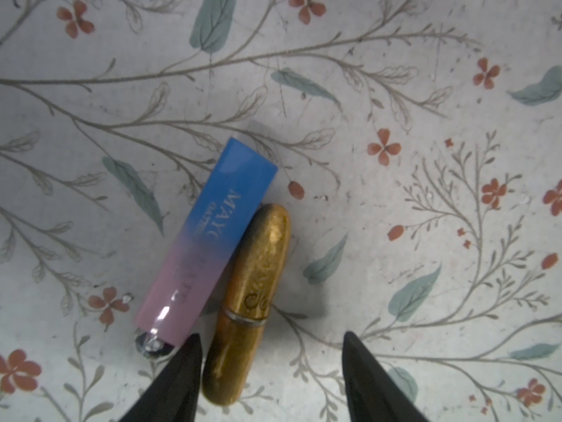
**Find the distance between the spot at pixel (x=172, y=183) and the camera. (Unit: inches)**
Around 3.7 in

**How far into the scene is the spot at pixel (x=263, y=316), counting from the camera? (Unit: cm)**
Around 8.8 cm

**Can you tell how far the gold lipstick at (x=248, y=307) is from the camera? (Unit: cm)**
Around 8.6 cm

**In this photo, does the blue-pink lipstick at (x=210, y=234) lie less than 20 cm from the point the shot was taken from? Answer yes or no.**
Yes

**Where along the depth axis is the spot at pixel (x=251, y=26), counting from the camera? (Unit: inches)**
Around 3.6 in

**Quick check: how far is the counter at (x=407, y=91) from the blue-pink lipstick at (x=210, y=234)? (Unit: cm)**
Around 9.9 cm

